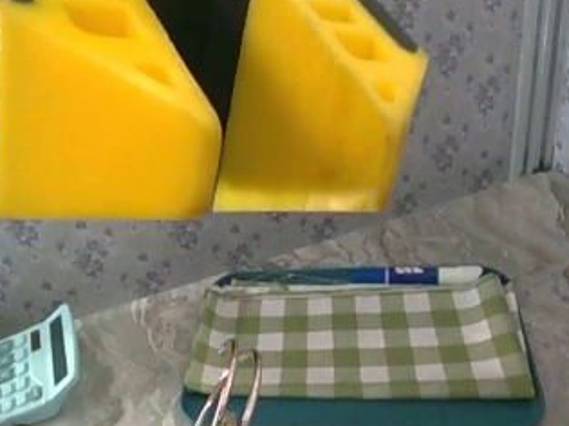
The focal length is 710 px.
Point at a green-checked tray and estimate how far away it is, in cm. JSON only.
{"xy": [363, 338], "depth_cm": 66.9}
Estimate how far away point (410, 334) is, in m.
0.664
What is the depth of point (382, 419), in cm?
58.7
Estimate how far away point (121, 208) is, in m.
0.102
